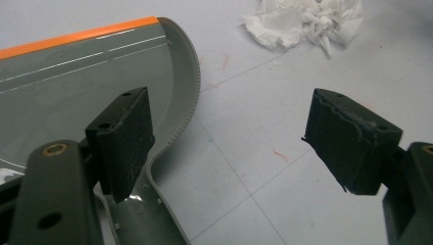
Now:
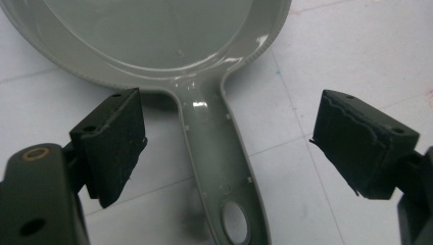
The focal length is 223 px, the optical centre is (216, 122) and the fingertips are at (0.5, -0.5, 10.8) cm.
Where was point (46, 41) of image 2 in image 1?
out of view
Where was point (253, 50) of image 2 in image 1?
[177, 127]
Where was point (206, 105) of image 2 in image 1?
[139, 194]
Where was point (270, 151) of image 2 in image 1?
[221, 221]
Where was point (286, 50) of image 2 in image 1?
[213, 119]
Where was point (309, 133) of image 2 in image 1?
[255, 189]
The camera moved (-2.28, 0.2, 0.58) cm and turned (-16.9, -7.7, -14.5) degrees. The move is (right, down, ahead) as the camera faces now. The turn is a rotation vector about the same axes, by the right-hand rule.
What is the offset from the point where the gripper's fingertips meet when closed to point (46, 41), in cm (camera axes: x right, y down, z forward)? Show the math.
Same point in image 1: out of view, so can't triangulate
Depth ≈ 12.3 cm
Right of the camera ≈ -9.5 cm
Down from the camera ≈ -4.6 cm
Offset = (right, down, depth) - fingertips = (-9.5, -4.6, 12.3) - (0.5, -0.5, 10.8) = (-10.0, -4.1, 1.5) cm
Between the fingers? no
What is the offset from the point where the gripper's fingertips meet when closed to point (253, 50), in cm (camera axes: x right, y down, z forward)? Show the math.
Same point in image 1: (177, 127)
Lens distortion: small
Corrected for the turn = (177, 127) rotated by (16.9, 7.7, 14.5) degrees = (215, 54)
Parallax in x = 215 - 253 = -38 px
Pixels from centre = 215 - 216 = -1 px
Depth = (focal length * move right - pixels from centre * move ahead) / parallax = (223 * (-2.28) - (-1) * 0.58) / (-38) = (-508.44 - (-0.58)) / (-38) = -507.86 / (-38) = 13.4 cm
Right of the camera = (x - centre x) * depth / focal length = (253 - 216) * 13.4 / 223 = 2.2 cm
Down from the camera = (y - centre y) * depth / focal length = (50 - 122) * 13.4 / 223 = -4.3 cm
Offset = (right, down, depth) - fingertips = (2.2, -4.3, 13.4) - (0.5, -0.5, 10.8) = (1.7, -3.8, 2.6) cm
Between the fingers? no
